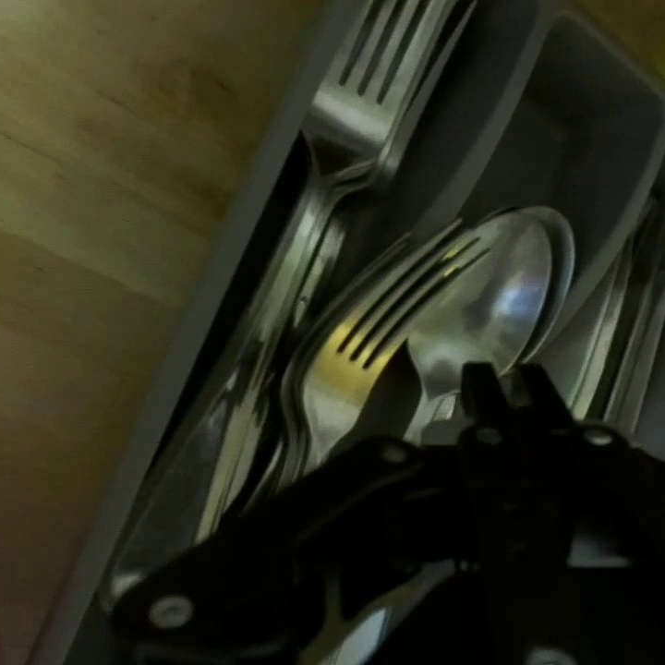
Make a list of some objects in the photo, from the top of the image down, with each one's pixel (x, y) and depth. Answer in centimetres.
silver fork: [357, 110], 19.7 cm
silver spoon: [492, 313], 22.2 cm
silver spoon: [554, 317], 23.0 cm
silver fork: [343, 369], 20.3 cm

